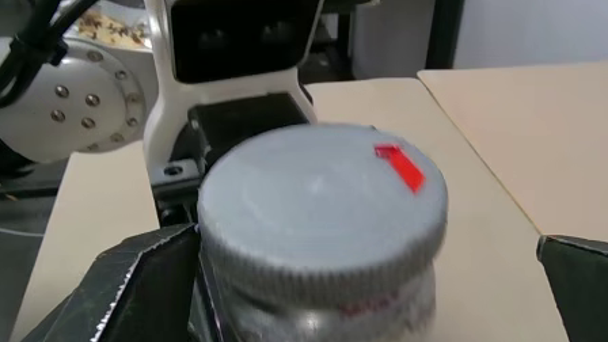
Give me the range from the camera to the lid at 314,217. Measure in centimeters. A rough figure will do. 9 centimeters
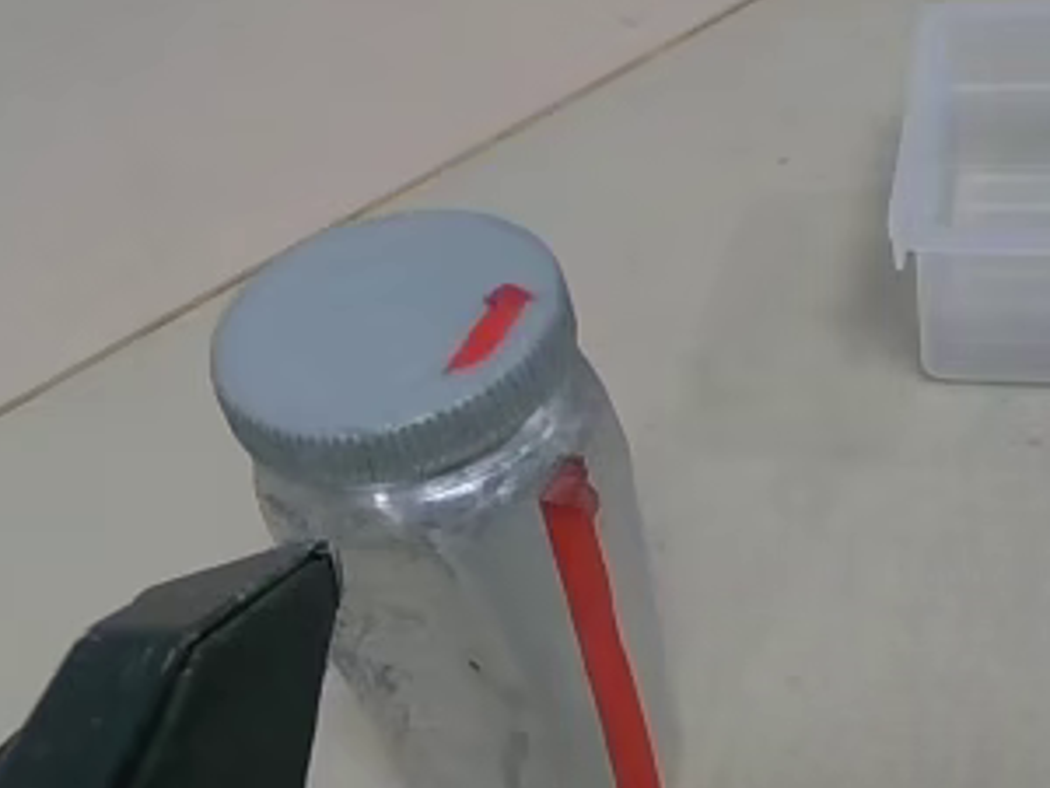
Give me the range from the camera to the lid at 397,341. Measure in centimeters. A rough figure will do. 18 centimeters
